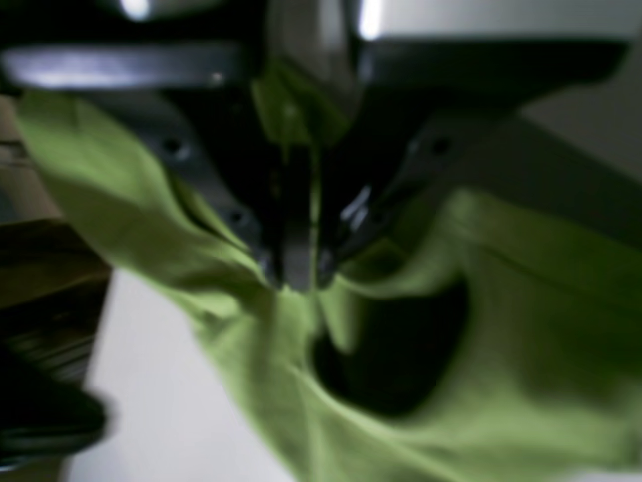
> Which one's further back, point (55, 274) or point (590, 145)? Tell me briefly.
It would be point (55, 274).
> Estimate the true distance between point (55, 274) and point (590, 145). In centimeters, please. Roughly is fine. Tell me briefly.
Looks like 105 cm.
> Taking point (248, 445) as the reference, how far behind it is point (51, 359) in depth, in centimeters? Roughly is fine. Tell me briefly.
My estimate is 46 cm.
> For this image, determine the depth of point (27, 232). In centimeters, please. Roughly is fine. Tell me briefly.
About 85 cm.
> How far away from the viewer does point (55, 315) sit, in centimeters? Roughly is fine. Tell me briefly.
Roughly 82 cm.
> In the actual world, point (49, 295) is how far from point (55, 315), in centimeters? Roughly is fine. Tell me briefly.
roughly 7 cm
